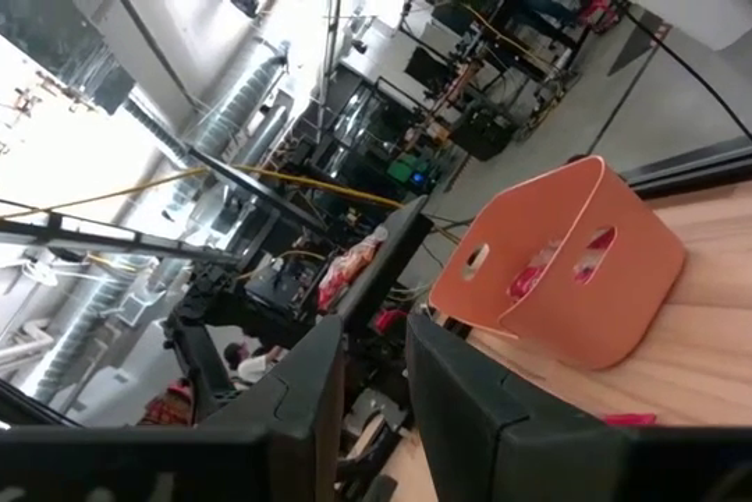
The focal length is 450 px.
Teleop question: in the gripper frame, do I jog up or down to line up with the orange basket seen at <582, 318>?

down

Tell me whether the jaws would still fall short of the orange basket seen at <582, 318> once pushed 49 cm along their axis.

no

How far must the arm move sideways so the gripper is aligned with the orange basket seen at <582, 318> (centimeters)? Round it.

right 20 cm

